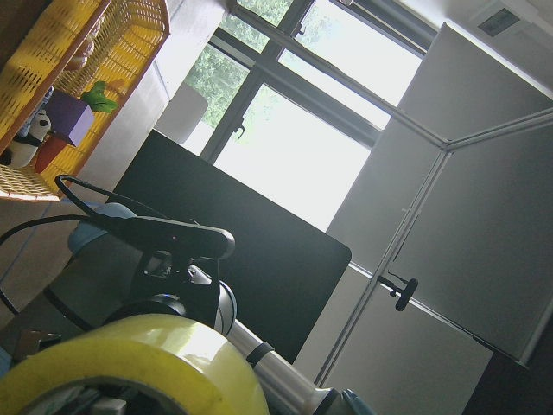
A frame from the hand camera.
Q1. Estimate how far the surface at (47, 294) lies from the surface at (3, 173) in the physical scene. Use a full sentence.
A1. The segment joining the surface at (3, 173) and the surface at (47, 294) has a length of 326 mm.

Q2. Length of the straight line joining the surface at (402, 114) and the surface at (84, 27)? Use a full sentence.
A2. The distance separating the surface at (402, 114) and the surface at (84, 27) is roughly 1188 mm.

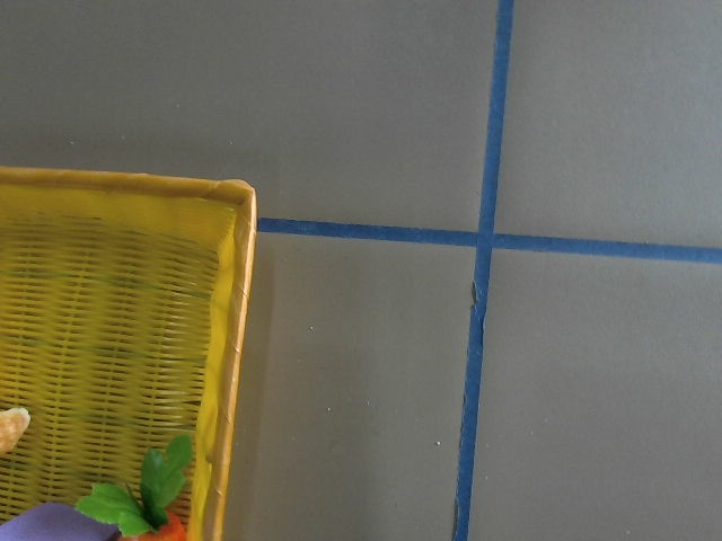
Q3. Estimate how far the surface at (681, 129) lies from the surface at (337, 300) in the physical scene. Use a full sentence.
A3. The segment joining the surface at (337, 300) and the surface at (681, 129) has a length of 255 mm.

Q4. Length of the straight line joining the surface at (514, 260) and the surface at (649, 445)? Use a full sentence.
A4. The distance separating the surface at (514, 260) and the surface at (649, 445) is roughly 151 mm.

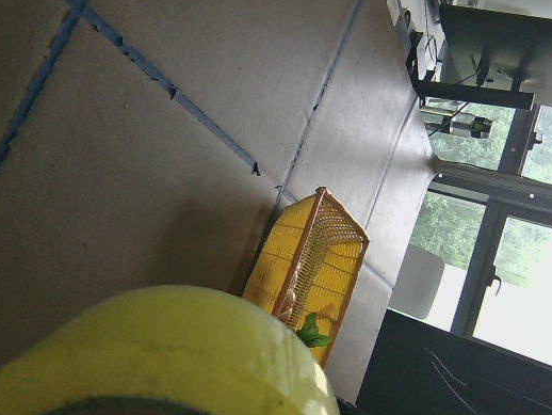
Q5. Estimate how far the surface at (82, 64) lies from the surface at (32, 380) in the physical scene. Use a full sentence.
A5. The segment joining the surface at (32, 380) and the surface at (82, 64) has a length of 330 mm.

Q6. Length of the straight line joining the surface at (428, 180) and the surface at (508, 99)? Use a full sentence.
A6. The distance separating the surface at (428, 180) and the surface at (508, 99) is roughly 363 mm.

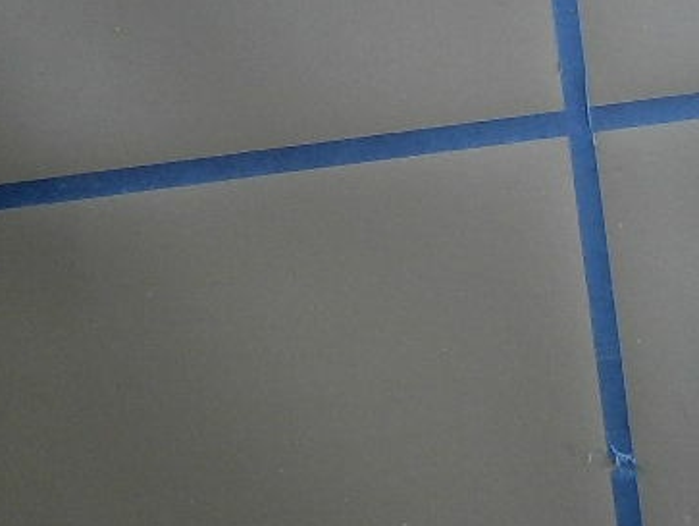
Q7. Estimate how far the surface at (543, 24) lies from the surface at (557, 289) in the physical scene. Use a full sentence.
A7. The segment joining the surface at (557, 289) and the surface at (543, 24) has a length of 104 mm.

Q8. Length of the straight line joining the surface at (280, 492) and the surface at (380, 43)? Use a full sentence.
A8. The distance separating the surface at (280, 492) and the surface at (380, 43) is roughly 180 mm.

